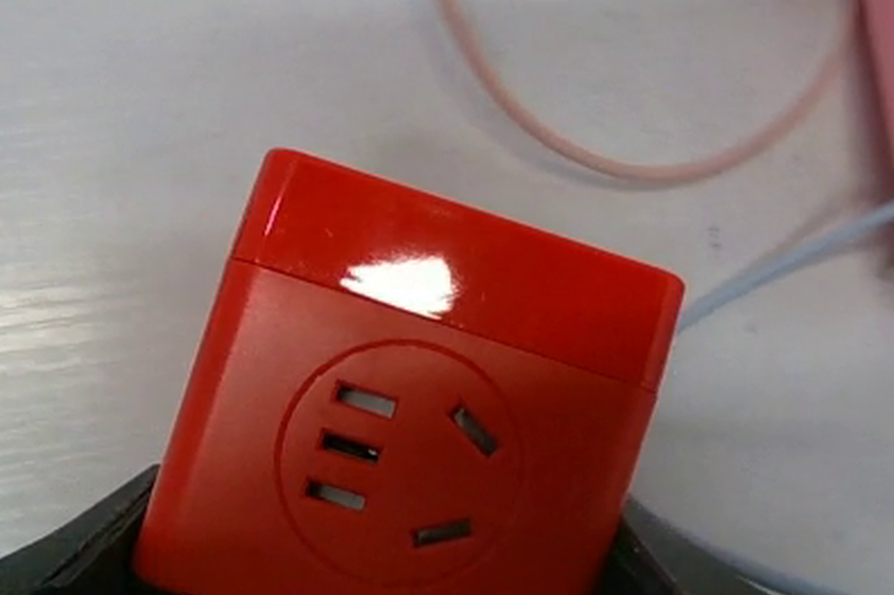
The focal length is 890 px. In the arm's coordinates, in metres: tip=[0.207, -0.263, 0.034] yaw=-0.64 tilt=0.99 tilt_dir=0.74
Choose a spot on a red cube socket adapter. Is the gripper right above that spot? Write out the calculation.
Red cube socket adapter: at (419, 399)
Spot straight below the gripper: (384, 493)
Gap right in the image ≈ -0.006 m (measured in the arm's xy plane; from this camera angle, the point appears right of the landing spot)
Gap up in the image ≈ 0.013 m
Image right, in the arm's axes = (cos(yaw), sin(yaw)) = (cos(-0.64), sin(-0.64)) = (0.802, -0.597)
Image up, in the arm's axes = (-sin(yaw), cos(yaw)) = (0.597, 0.802)
Move = gap right × image right + gap up × image up = -0.006 × (0.802, -0.597) + 0.013 × (0.597, 0.802) = (0.003, 0.014) m
New position = tip + move = (0.207, -0.263) + (0.003, 0.014) = (0.210, -0.249) m
Distance to move = √(0.003² + 0.014²) = 0.014 m
Lined up (within 0.02 m)? 0.014 < 0.02, so yes
